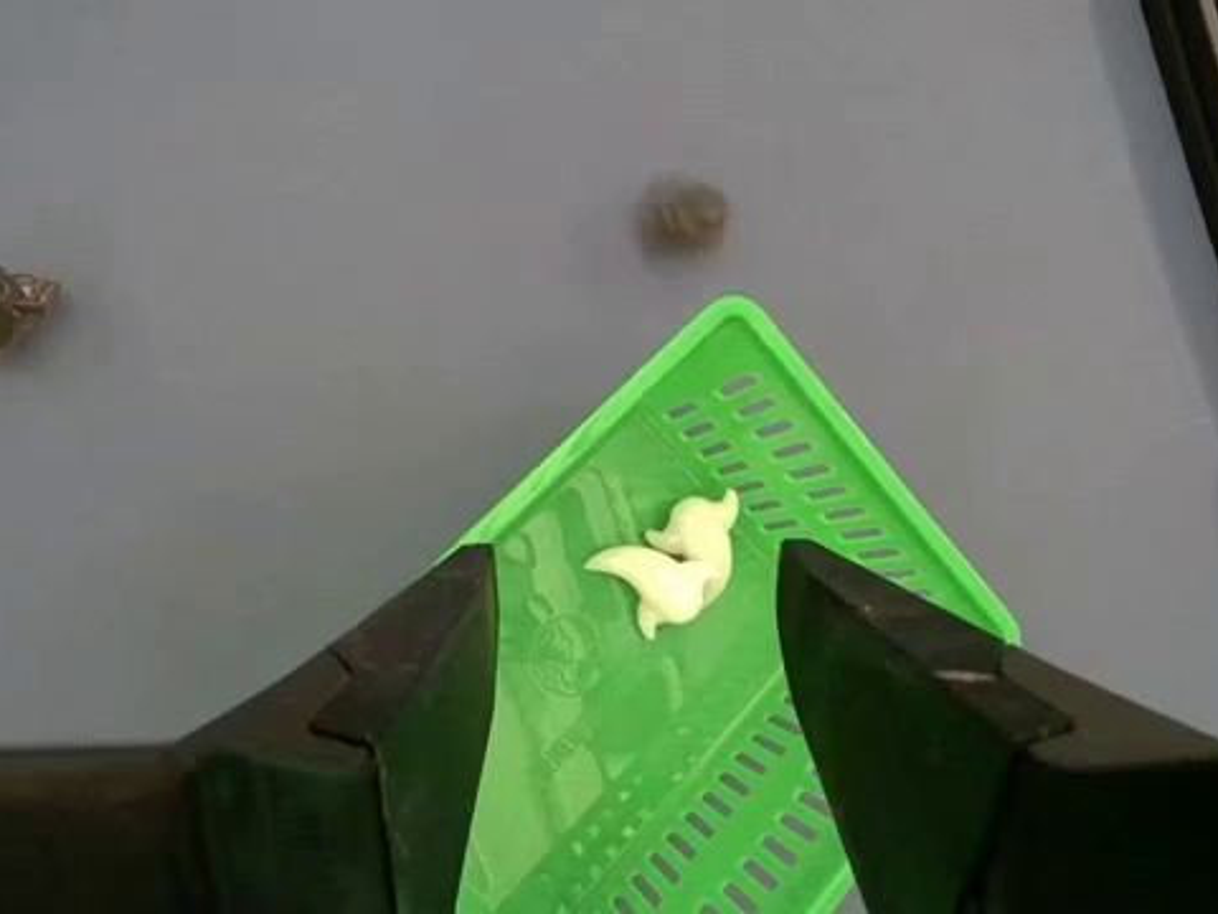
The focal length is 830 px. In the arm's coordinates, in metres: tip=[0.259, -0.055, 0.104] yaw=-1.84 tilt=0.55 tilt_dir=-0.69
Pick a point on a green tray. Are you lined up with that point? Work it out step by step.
Green tray: at (765, 458)
Spot straight below the gripper: (494, 586)
Gap right in the picture ~ 0.063 m
Gap up in the picture ~ 0.033 m
Picture right, in the arm's axes = (cos(yaw), sin(yaw)) = (cos(-1.84), sin(-1.84)) = (-0.266, -0.964)
Picture up, in the arm's axes = (-sin(yaw), cos(yaw)) = (0.964, -0.266)
Move = gap right * picture right + gap up * picture up = 0.063 * (-0.266, -0.964) + 0.033 * (0.964, -0.266) = (0.015, -0.070) m
Target = tip + move = (0.259, -0.055) + (0.015, -0.070) = (0.274, -0.125) m
Length of the move = sqrt(0.015**2 + (-0.070)**2) = 0.072 m
Lined up (within 0.02 m)? 0.072 >= 0.02, so no
